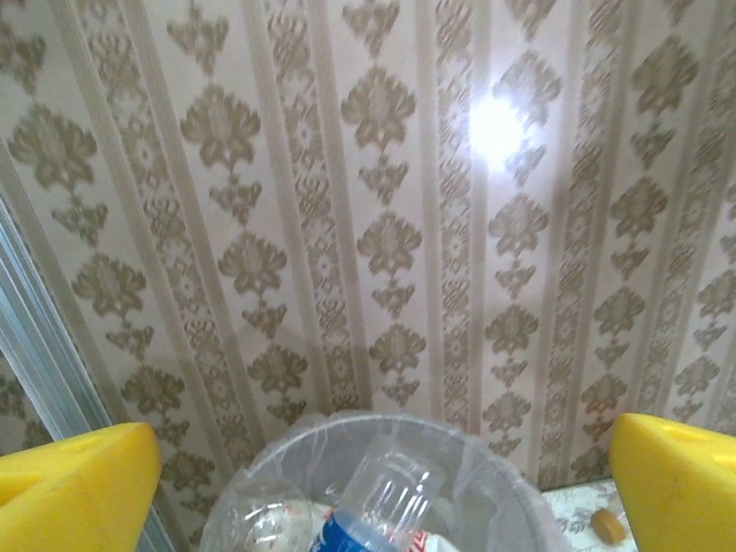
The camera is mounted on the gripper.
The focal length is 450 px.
<question>How far off is the surface at column 70, row 82 from whoever took this picture?
[A] 0.362 meters
[B] 0.201 meters
[C] 0.112 meters
[D] 0.062 meters</question>
<answer>A</answer>
<question>Check the photo: how much farther is the surface at column 706, row 291 than the surface at column 344, row 178?
[A] 0.531 meters
[B] 0.132 meters
[C] 0.264 meters
[D] 0.066 meters</question>
<answer>B</answer>
<question>how much further is the surface at column 685, row 376 than the surface at column 250, row 275 from the cam
[A] 0.080 meters
[B] 0.707 meters
[C] 0.342 meters
[D] 0.165 meters</question>
<answer>D</answer>
<question>I need the depth offset of the surface at column 213, row 305 relative to the surface at column 658, row 437, please.
[A] 0.559 meters
[B] 0.276 meters
[C] 0.797 meters
[D] 0.393 meters</question>
<answer>D</answer>
<question>how far away is the surface at column 213, row 305 from the surface at column 658, row 437
[A] 0.280 meters
[B] 0.175 meters
[C] 0.449 meters</question>
<answer>C</answer>
